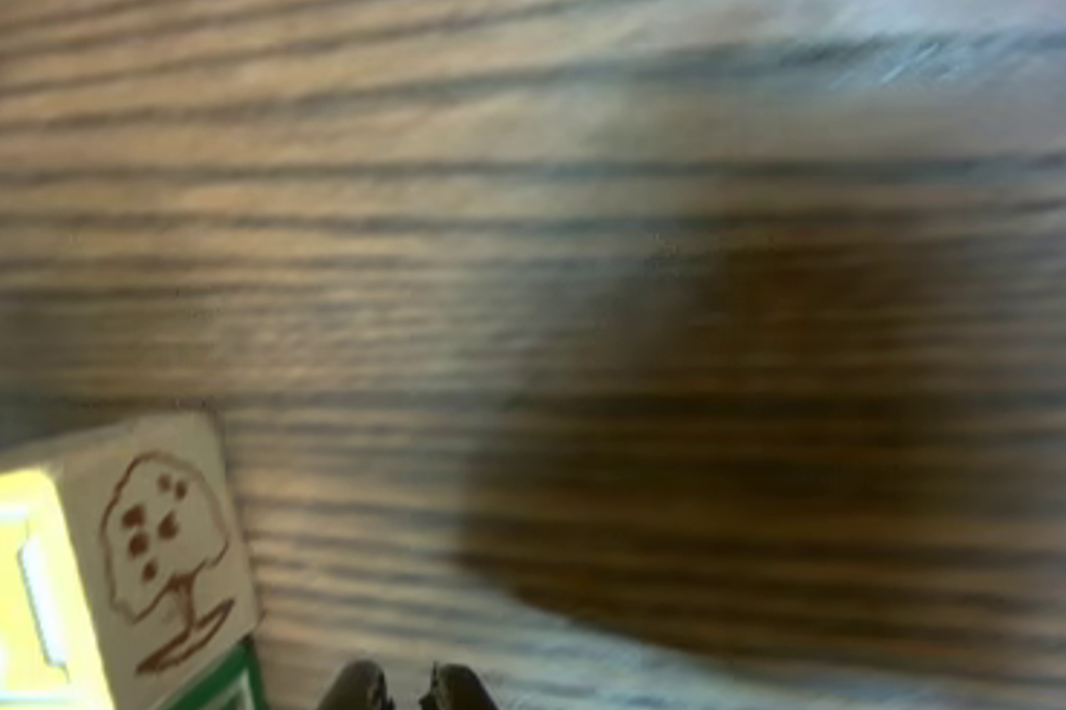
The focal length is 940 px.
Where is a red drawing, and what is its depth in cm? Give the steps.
Location: (163, 520)
Opposite edges: (147, 454), (188, 657)
Span in pixels = sqrt((188 - 147)**2 + (657 - 454)**2) = 207 px
Real span ~ 2.5 cm
Distance = focal length * real span / span in pixels = 940 * 2.5 / 207 = 11.4 cm
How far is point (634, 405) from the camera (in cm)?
10.2
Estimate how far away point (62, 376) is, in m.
0.131
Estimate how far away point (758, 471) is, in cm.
9.8
